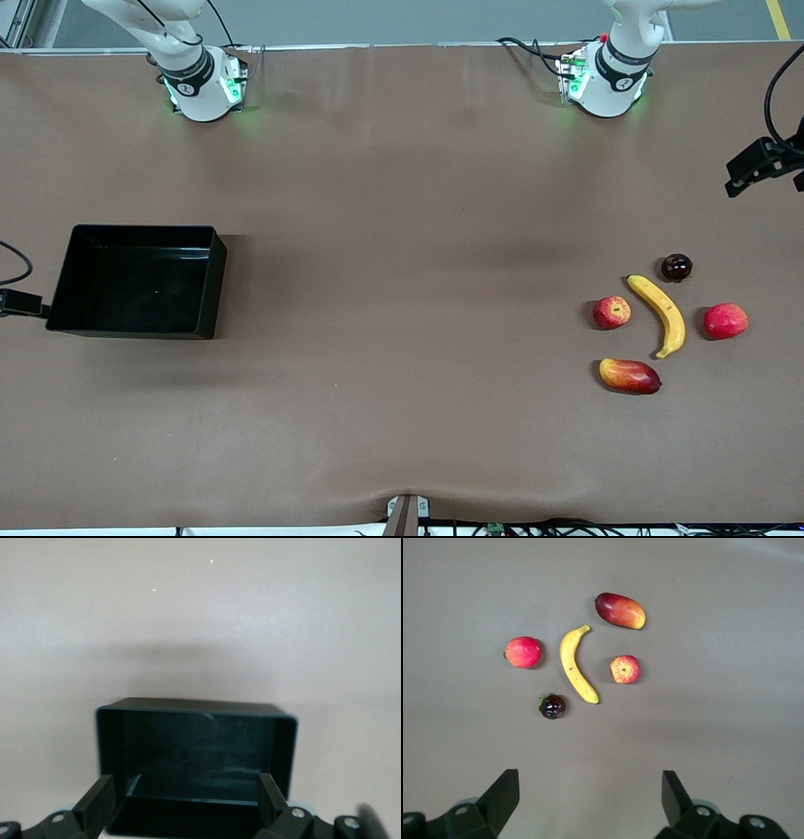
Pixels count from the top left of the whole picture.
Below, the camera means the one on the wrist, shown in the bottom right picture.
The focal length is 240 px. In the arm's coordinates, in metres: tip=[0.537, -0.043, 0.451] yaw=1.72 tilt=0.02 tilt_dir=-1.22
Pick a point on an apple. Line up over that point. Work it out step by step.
Apple: pixel (625, 669)
Going straight down, the gripper lands at: (605, 698)
Gap right in the picture: about 0.046 m
Gap up in the picture: about 0.074 m
Picture right, in the arm's axes = (cos(yaw), sin(yaw)) = (cos(1.72), sin(1.72)) = (-0.149, 0.989)
Picture up, in the arm's axes = (-sin(yaw), cos(yaw)) = (-0.989, -0.149)
Move = gap right * picture right + gap up * picture up = 0.046 * (-0.149, 0.989) + 0.074 * (-0.989, -0.149) = (-0.080, 0.034) m
Goal = tip + move = (0.537, -0.043) + (-0.080, 0.034) = (0.457, -0.009) m
Distance to move = sqrt((-0.080)^2 + 0.034^2) = 0.087 m
Lined up before the move (within 0.02 m)? 0.087 >= 0.02, so no
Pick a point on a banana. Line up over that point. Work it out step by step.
Banana: pixel (575, 665)
Going straight down, the gripper lands at: (605, 698)
Gap right in the picture: about -0.070 m
Gap up in the picture: about 0.085 m
Picture right, in the arm's axes = (cos(yaw), sin(yaw)) = (cos(1.72), sin(1.72)) = (-0.149, 0.989)
Picture up, in the arm's axes = (-sin(yaw), cos(yaw)) = (-0.989, -0.149)
Move = gap right * picture right + gap up * picture up = -0.070 * (-0.149, 0.989) + 0.085 * (-0.989, -0.149) = (-0.074, -0.082) m
Goal = tip + move = (0.537, -0.043) + (-0.074, -0.082) = (0.463, -0.125) m
Distance to move = sqrt((-0.074)^2 + (-0.082)^2) = 0.110 m
Lined up before the move (within 0.02 m)? 0.110 >= 0.02, so no
